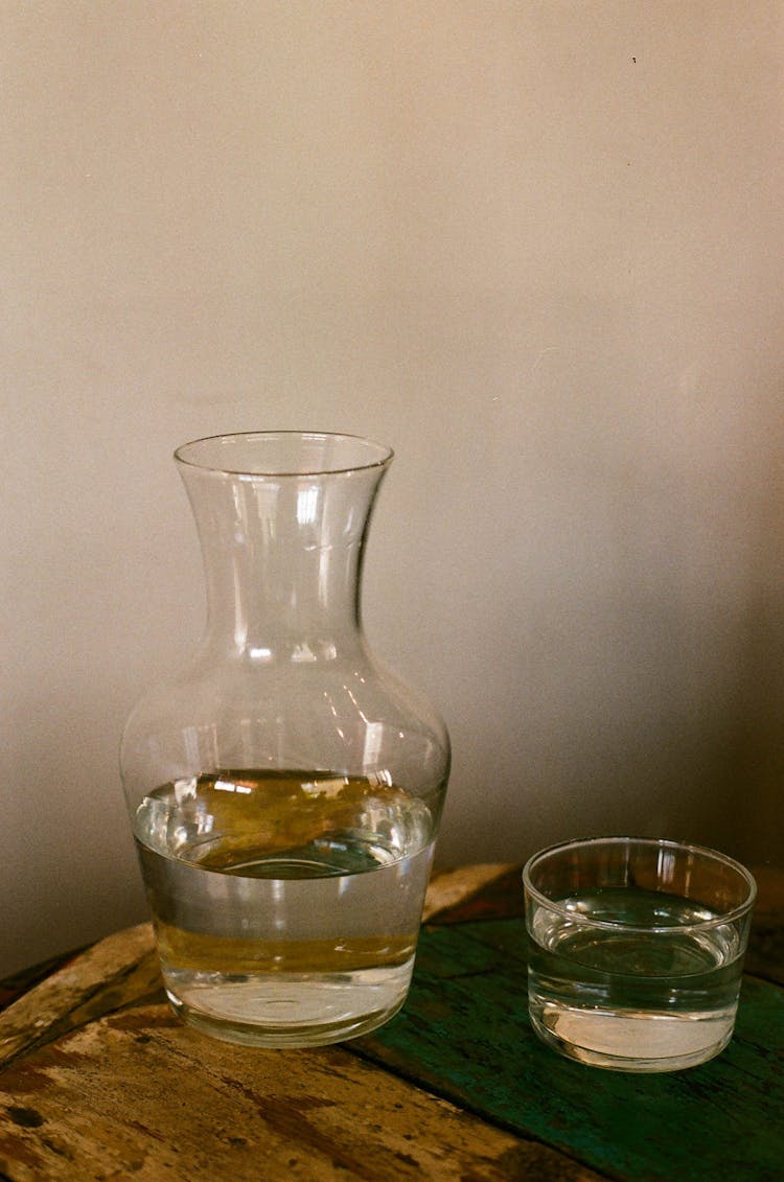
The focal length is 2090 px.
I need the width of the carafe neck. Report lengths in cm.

About 5.8 centimeters across.

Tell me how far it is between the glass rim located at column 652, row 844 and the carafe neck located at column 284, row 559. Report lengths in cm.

About 18.7 centimeters, straight-line.

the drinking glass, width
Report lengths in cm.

roughly 8.6 centimeters

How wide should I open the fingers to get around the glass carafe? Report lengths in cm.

Looks like 12.1 centimeters.

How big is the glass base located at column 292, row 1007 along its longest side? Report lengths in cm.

Around 8.3 centimeters long.

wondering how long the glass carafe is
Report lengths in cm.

around 22.6 centimeters

